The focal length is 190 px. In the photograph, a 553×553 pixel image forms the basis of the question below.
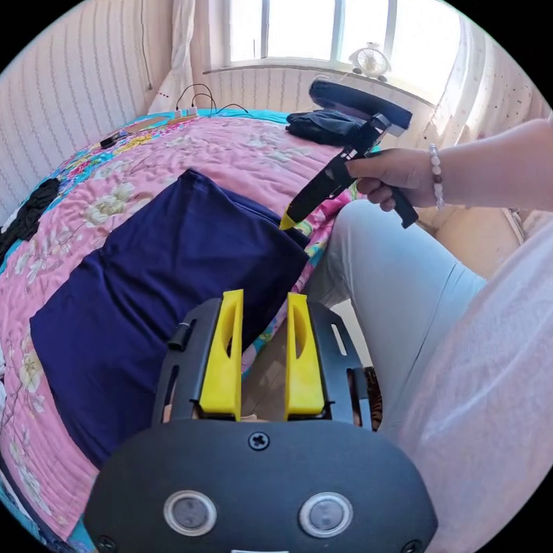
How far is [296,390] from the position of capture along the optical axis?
6.4 cm

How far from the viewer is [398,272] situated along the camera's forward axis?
0.776ft

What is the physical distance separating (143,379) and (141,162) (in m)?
0.635

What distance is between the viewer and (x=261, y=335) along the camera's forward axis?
0.284 metres

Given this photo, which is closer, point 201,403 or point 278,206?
point 201,403

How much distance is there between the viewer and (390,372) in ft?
0.683

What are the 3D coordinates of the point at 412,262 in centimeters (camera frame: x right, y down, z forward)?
(18.6, -2.2, 22.8)

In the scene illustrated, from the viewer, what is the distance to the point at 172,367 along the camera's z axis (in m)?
0.067

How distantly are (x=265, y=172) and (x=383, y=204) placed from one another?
284 mm

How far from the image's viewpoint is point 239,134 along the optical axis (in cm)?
58.2

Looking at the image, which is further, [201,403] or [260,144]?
[260,144]

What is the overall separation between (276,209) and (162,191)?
0.248m

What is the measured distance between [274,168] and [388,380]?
0.467 meters

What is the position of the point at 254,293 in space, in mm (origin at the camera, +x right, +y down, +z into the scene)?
(-30, 23, 261)

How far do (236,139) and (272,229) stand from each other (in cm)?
48.1

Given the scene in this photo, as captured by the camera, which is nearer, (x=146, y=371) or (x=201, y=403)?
(x=201, y=403)

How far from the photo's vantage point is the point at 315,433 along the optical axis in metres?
0.045

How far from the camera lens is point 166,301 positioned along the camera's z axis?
0.724ft

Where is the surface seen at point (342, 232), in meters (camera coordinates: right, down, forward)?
(0.126, -0.085, 0.350)

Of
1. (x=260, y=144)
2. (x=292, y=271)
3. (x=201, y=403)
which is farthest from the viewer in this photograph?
(x=260, y=144)

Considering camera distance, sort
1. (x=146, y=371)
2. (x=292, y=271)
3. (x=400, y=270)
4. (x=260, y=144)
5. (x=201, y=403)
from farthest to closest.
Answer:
(x=260, y=144)
(x=292, y=271)
(x=400, y=270)
(x=146, y=371)
(x=201, y=403)

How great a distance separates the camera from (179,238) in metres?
0.274

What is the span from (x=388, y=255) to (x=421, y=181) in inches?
4.82
